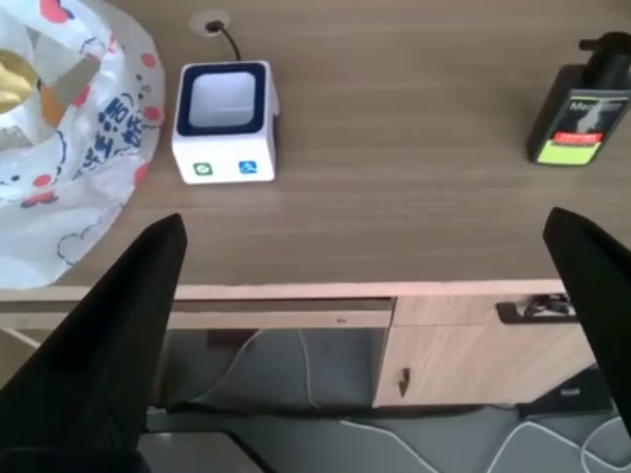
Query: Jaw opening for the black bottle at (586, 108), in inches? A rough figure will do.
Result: 3 in
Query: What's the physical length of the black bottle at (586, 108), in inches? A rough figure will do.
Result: 5 in
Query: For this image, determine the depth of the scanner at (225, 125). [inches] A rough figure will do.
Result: 17 in
